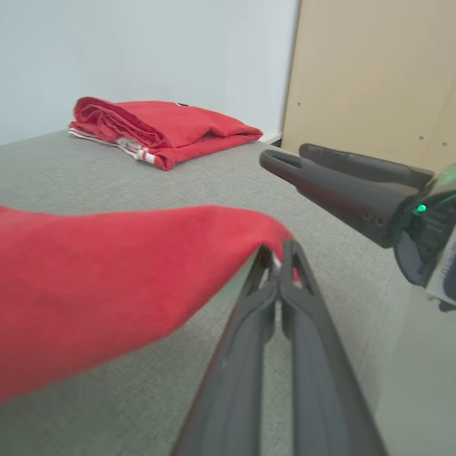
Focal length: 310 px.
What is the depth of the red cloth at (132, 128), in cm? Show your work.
True span ~ 20.3 cm
Edges: (75, 118), (229, 147)
Apparent span = sqrt((229 - 75)**2 + (147 - 118)**2) = 157 px
Depth = focal length * true span / apparent span = 310 * 20.3 / 157 = 40.1 cm
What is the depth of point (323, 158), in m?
0.199
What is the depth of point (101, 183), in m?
0.297
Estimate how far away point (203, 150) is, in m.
0.393
